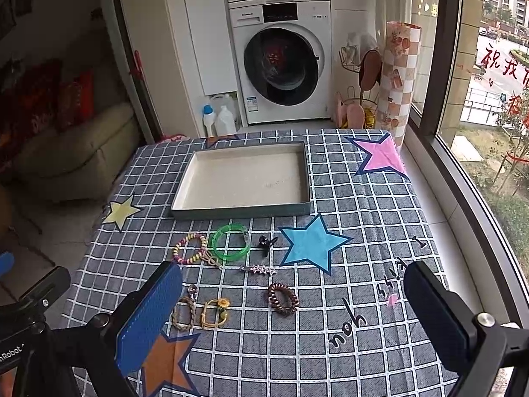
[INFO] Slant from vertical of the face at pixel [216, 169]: 89 deg
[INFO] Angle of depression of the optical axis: 46 deg
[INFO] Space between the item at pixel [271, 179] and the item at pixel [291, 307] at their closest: 14.7 centimetres
